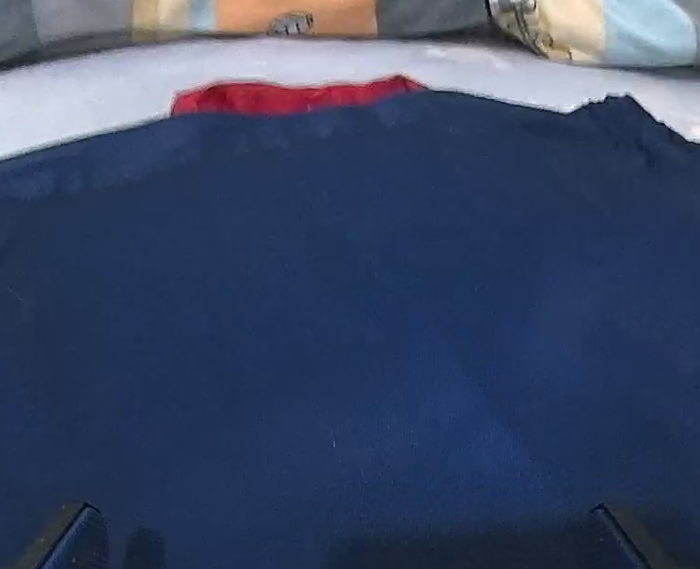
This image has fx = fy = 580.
Input: At which pixel can you see the red garment, and how far away, in centimeters?
Output: <295, 97>, 34.8 cm
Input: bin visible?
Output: no
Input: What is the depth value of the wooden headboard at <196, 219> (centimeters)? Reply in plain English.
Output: I don't see any wooden headboard in this image.
